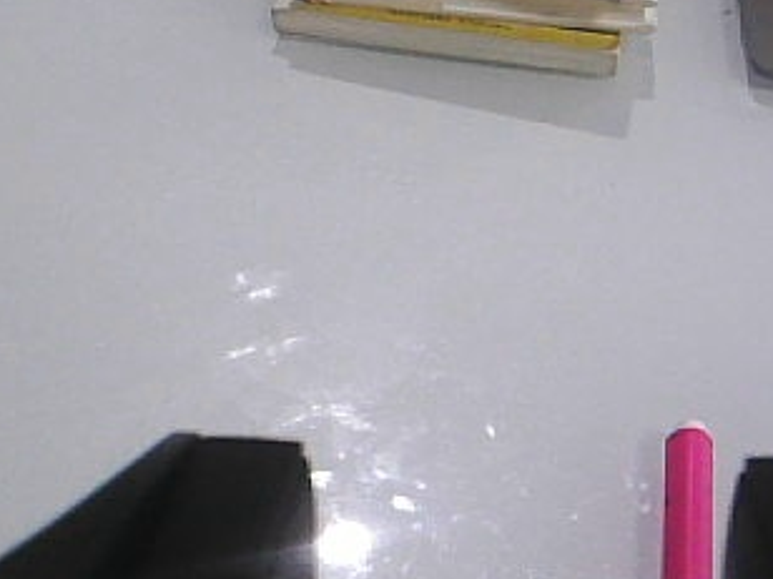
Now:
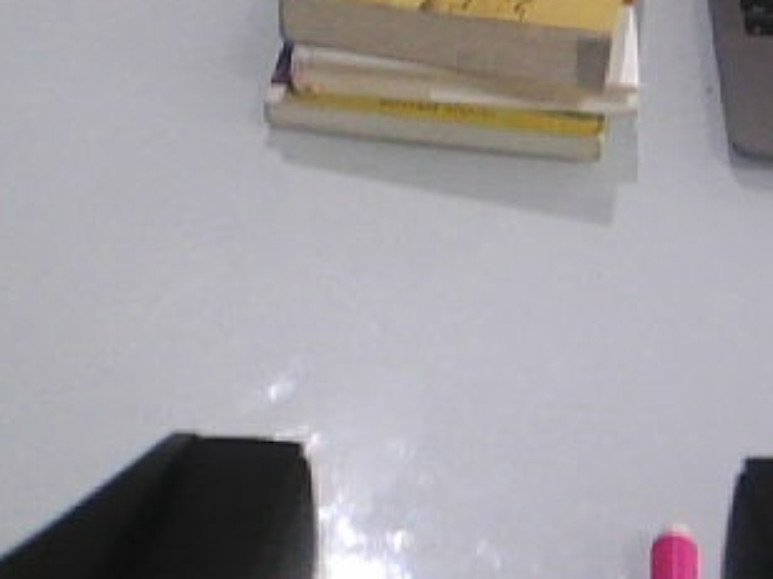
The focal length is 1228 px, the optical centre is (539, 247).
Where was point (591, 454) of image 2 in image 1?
[604, 359]
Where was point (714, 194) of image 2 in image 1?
[731, 112]
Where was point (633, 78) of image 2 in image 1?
out of view
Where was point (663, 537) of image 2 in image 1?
[679, 431]
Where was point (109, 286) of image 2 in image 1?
[113, 185]
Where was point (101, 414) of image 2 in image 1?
[104, 308]
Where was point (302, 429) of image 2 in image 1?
[309, 328]
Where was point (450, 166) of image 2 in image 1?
[462, 79]
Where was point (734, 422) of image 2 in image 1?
[750, 331]
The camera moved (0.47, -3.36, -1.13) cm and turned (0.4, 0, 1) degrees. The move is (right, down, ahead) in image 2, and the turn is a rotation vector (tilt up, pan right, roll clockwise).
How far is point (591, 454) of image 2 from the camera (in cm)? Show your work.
Same point in image 1: (604, 359)
Lens distortion: small
Without the rotation = (604, 359) rotated by (-0.4, 0, -1) degrees = (606, 366)
Parallax in y = 366 - 454 = -88 px
Pixels from centre = 366 - 247 = 119 px
Depth = (focal length * move down - pixels from centre * move ahead) / parallax = (1228 * (-3.36) - 119 * (-1.13)) / (-88) = (-4126.08 - (-134.47)) / (-88) = -3991.61 / (-88) = 45.4 cm
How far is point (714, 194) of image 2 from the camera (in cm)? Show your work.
Same point in image 1: (731, 112)
Lens distortion: small
Without the rotation = (731, 112) rotated by (-0.4, 0, -1) degrees = (729, 117)
Parallax in y = 117 - 194 = -77 px
Pixels from centre = 117 - 247 = -130 px
Depth = (focal length * move down - pixels from centre * move ahead) / parallax = (1228 * (-3.36) - (-130) * (-1.13)) / (-77) = (-4126.08 - 146.9) / (-77) = -4272.98 / (-77) = 55.5 cm
